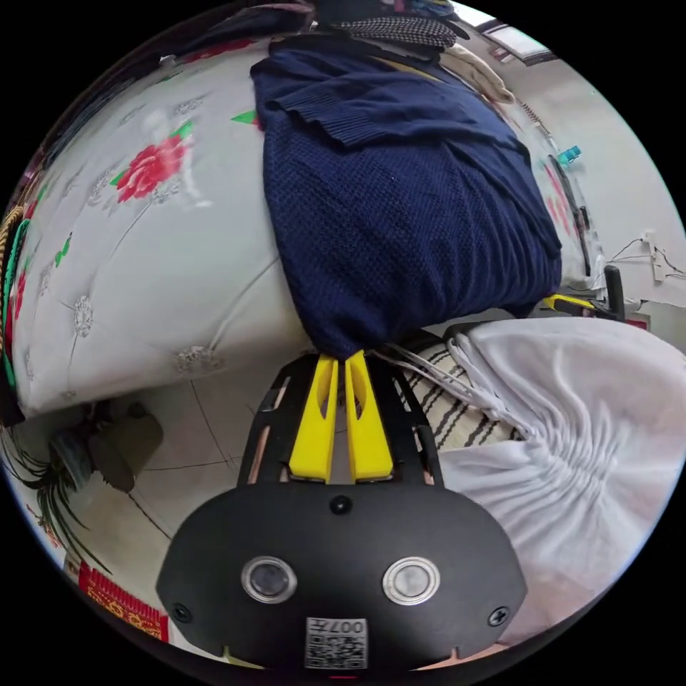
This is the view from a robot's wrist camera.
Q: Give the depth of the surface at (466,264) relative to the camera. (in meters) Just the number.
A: 0.165
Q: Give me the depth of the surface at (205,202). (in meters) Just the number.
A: 0.100
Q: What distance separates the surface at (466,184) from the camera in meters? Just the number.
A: 0.153
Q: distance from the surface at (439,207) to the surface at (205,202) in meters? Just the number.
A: 0.193
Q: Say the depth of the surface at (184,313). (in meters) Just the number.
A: 0.108
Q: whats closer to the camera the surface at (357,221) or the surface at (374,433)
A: surface at (374,433)
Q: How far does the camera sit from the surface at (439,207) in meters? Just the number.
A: 0.144
